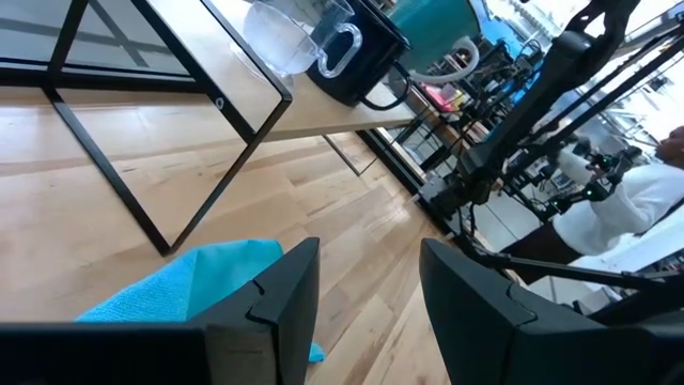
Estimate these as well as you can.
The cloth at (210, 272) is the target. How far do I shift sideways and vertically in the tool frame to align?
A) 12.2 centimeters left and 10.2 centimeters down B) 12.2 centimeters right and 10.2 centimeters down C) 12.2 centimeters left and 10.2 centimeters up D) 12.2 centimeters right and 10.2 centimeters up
A
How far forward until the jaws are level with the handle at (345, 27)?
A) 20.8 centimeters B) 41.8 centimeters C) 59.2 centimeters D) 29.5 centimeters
A
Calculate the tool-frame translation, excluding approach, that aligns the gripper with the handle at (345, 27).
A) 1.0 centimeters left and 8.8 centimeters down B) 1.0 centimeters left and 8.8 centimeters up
B
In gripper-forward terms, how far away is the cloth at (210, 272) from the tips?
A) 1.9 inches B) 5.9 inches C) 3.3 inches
B
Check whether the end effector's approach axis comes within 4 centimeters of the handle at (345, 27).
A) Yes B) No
B
